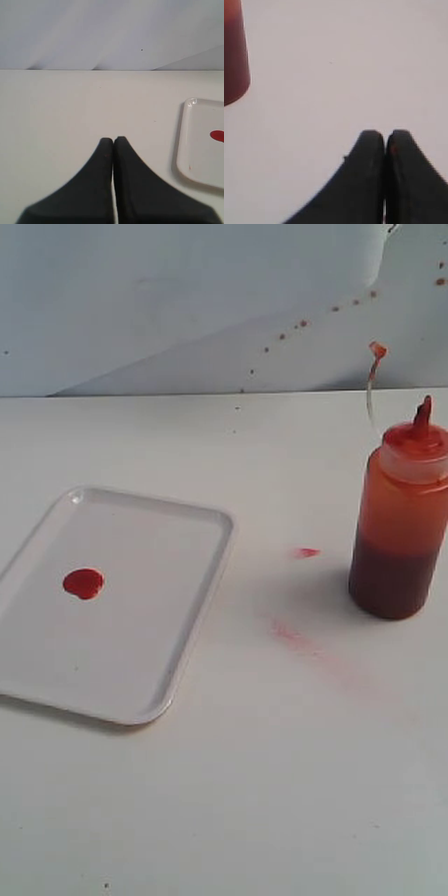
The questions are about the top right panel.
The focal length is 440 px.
In terms of distance to the camera, between the surface at [377, 9] and the surface at [293, 207] the larger belongs to the surface at [377, 9].
In terms of distance to the camera, between the surface at [354, 211] and the surface at [434, 96] the larger belongs to the surface at [434, 96].
In terms of distance to the camera, between the surface at [311, 18] and the surface at [236, 148] the larger belongs to the surface at [311, 18].
The segment joining the surface at [236, 148] and the surface at [293, 207] has a length of 7.6 cm.
The range from the camera to the surface at [260, 112] is 40.2 cm.
Measured point to point, the surface at [377, 9] and the surface at [354, 211] are 51.0 cm apart.
